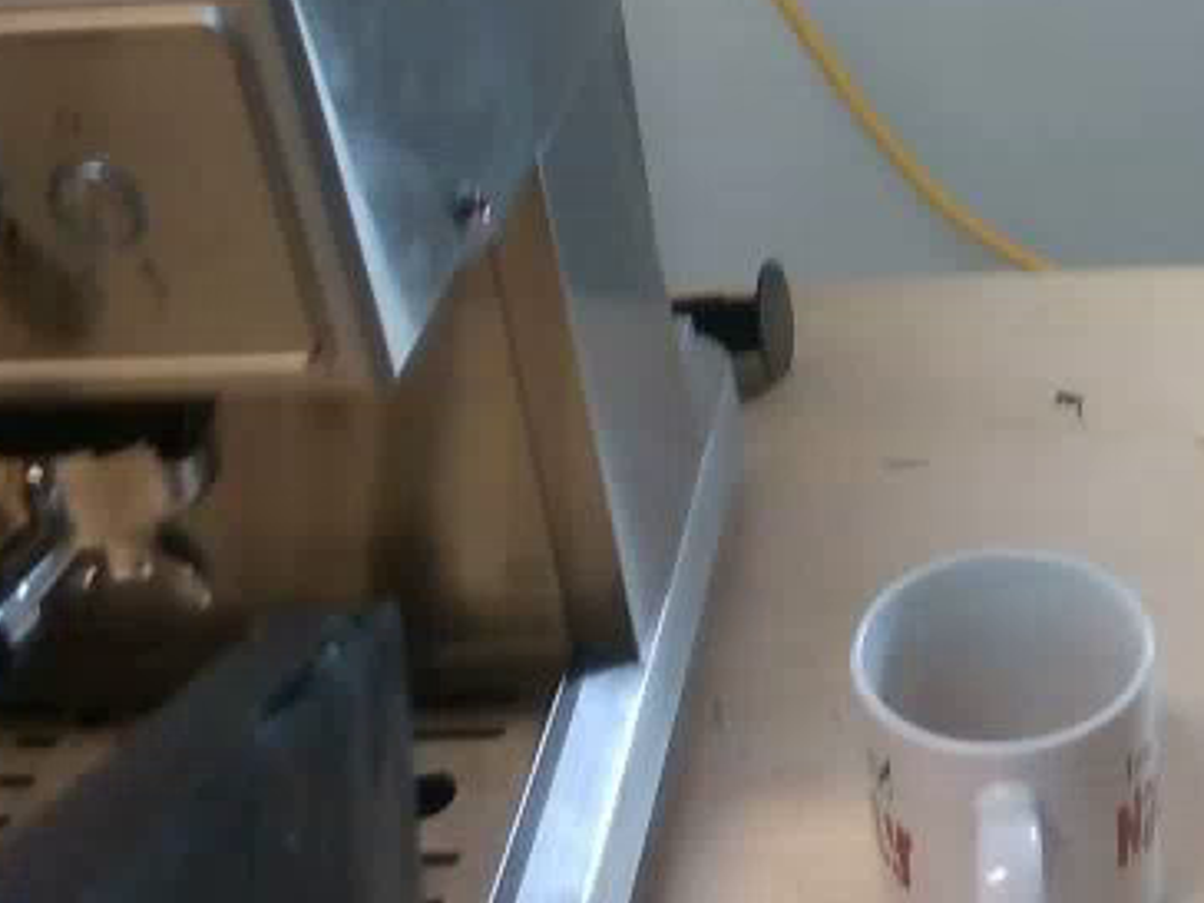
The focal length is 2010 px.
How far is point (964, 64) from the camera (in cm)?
137.2
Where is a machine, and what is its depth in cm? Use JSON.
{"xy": [239, 276], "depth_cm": 41.8}
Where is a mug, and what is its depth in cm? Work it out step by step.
Location: (1003, 666)
Endpoints: (870, 792), (1157, 770)
Apparent span = √((1157 - 870)² + (792 - 770)²) = 288 px
True span ≈ 7.6 cm
Distance from the camera = focal length × true span / apparent span = 2010 × 7.6 / 288 = 53.0 cm
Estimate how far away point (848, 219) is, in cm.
143.7
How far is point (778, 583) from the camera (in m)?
0.72
